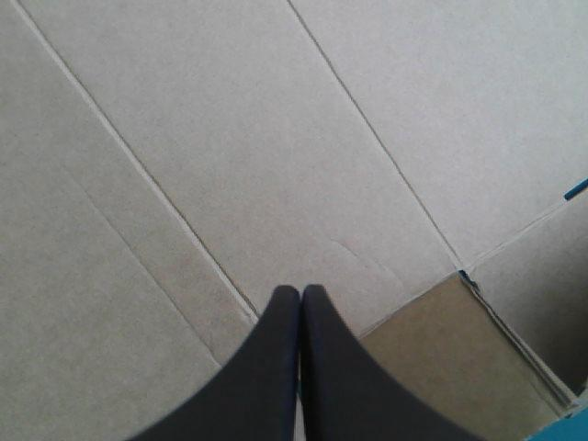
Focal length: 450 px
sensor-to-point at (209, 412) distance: 66 mm
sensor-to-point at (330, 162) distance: 216 mm
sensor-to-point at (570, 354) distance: 237 mm
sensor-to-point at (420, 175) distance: 220 mm
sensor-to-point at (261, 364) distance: 81 mm
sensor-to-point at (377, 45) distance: 210 mm
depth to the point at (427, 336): 228 mm
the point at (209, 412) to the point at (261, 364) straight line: 17 mm
